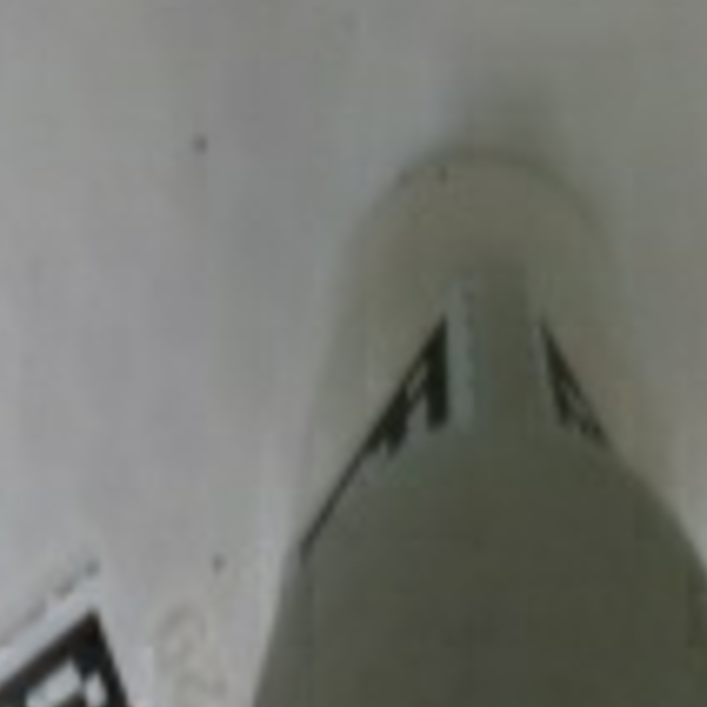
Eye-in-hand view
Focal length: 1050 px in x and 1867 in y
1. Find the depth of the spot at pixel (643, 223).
12.6 centimetres
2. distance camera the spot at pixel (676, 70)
12.2 centimetres
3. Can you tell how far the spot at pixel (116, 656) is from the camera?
14.1 centimetres
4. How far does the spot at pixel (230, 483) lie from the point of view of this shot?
13.6 centimetres
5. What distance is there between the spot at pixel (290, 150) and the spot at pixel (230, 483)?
2.6 centimetres
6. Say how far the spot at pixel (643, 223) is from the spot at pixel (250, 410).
5.1 centimetres
